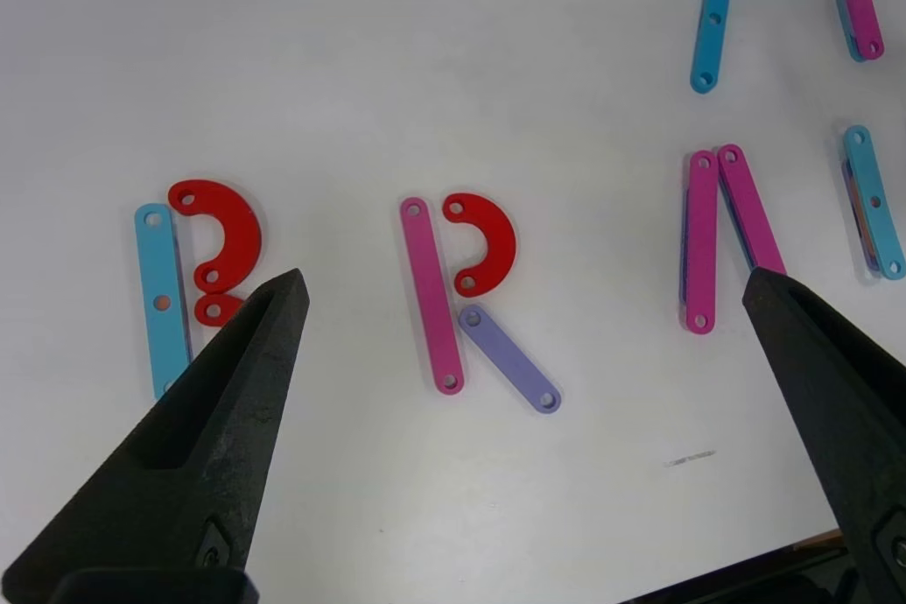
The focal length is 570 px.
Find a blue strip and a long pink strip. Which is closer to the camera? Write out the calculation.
Blue strip: pixel (165, 307), depth ~ 33.3 cm
Long pink strip: pixel (698, 296), depth ~ 38.2 cm
Depths: 33.3 < 38.2
Closer to the camera: blue strip
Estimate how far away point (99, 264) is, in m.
0.338
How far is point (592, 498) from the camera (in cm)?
36.4
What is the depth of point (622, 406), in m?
0.375
